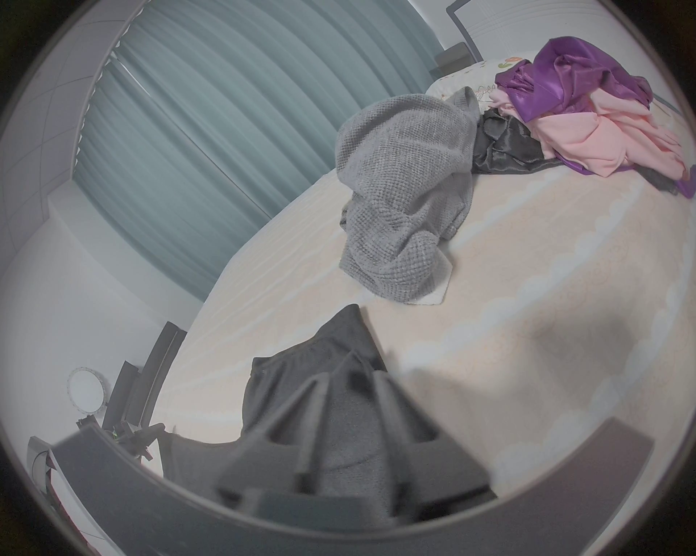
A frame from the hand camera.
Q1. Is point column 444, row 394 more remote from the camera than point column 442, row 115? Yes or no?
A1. No.

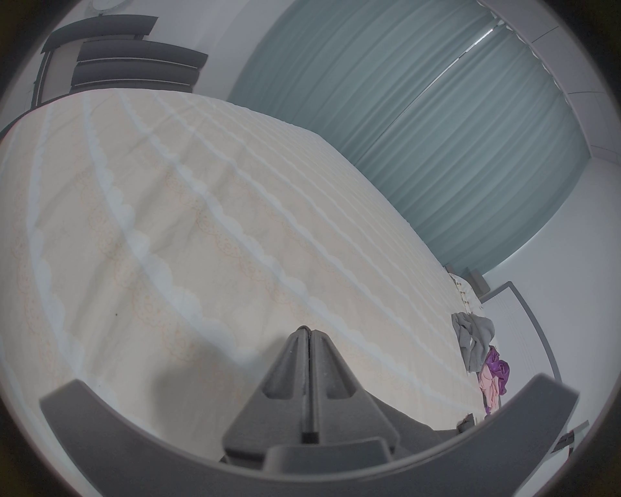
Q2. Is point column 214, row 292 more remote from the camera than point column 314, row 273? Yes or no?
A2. No.

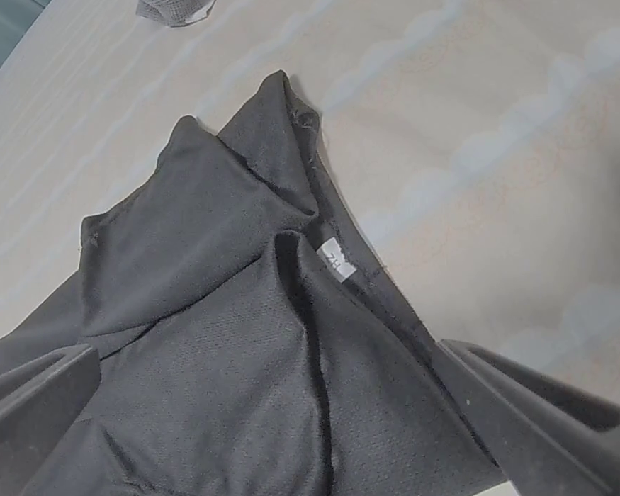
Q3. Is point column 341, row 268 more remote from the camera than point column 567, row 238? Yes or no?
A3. Yes.

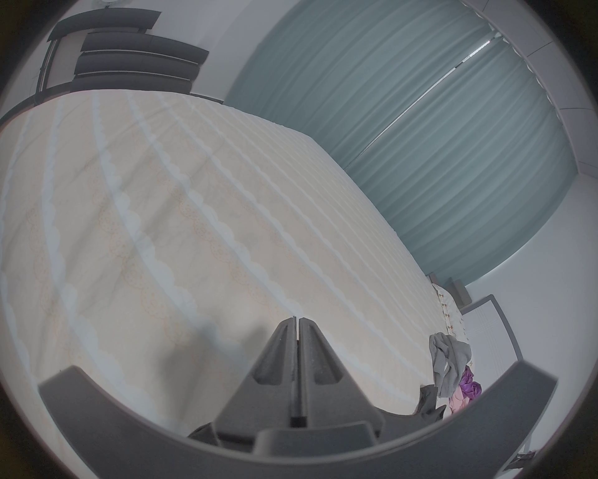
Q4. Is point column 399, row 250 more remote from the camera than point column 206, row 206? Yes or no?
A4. Yes.

